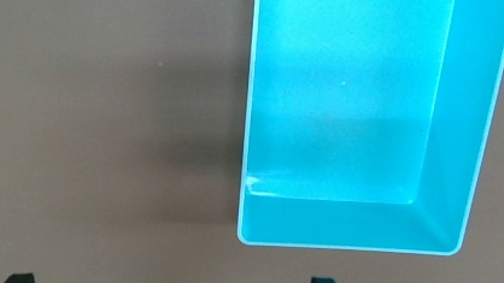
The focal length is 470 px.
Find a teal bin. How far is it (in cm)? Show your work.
Location: (476, 106)
Endpoints: (249, 82), (495, 100)
Span in pixels = sqrt((495 - 249)^2 + (100 - 82)^2) = 247 px
Physical span: about 25.3 cm
Depth = focal length * physical span / span in pixels = 470 * 25.3 / 247 = 48.1 cm
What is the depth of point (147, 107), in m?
0.563
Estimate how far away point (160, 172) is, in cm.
58.6
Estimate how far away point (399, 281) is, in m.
0.619
